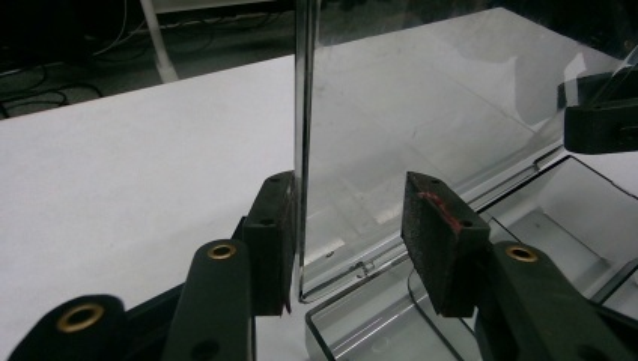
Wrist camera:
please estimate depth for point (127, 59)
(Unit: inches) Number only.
60.8

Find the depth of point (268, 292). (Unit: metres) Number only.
0.077

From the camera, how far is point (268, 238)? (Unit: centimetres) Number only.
7.2

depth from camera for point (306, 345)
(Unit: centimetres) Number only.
15.4

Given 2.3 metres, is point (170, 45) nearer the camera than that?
yes

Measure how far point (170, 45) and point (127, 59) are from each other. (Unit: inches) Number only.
8.8

